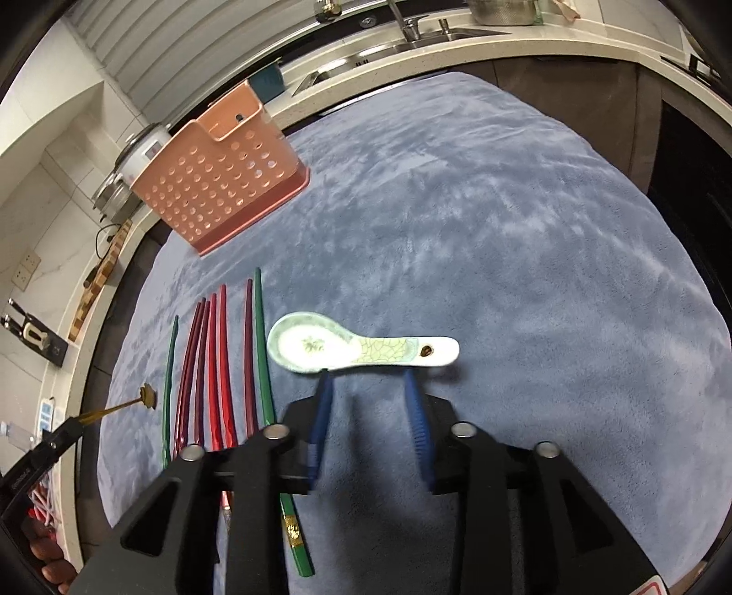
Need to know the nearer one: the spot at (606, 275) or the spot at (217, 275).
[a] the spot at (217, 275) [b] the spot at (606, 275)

[b] the spot at (606, 275)

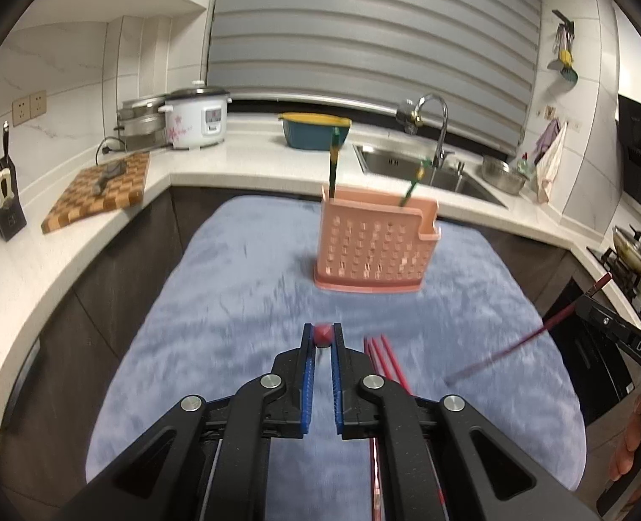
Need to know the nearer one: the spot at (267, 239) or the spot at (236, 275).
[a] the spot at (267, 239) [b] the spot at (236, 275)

[b] the spot at (236, 275)

